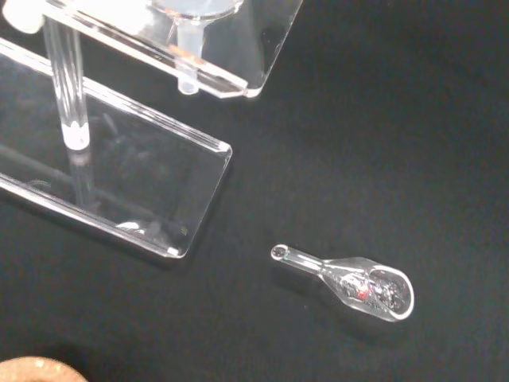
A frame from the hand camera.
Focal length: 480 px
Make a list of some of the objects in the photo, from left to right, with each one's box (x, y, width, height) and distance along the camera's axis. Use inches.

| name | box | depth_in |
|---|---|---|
| clear acrylic rack | [0, 0, 301, 259] | 13.0 |
| clear glass flask | [271, 244, 143, 78] | 13.8 |

